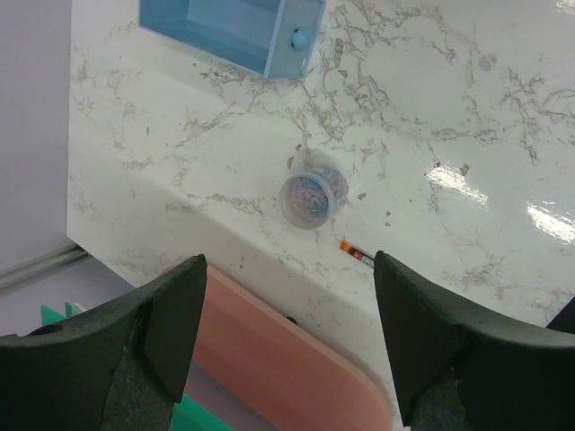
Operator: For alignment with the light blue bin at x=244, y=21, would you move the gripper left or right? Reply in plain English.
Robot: The side of the gripper that the light blue bin is on is the left.
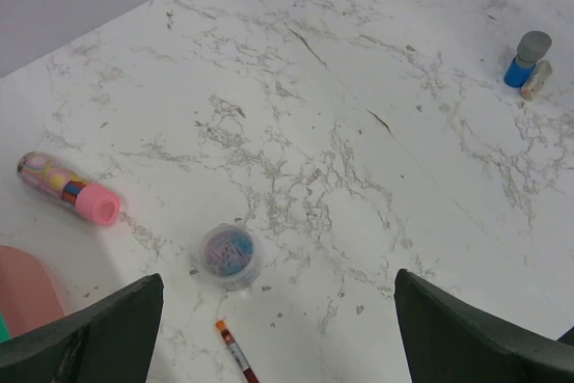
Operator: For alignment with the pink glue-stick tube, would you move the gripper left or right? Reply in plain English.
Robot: The side of the gripper that the pink glue-stick tube is on is the left.
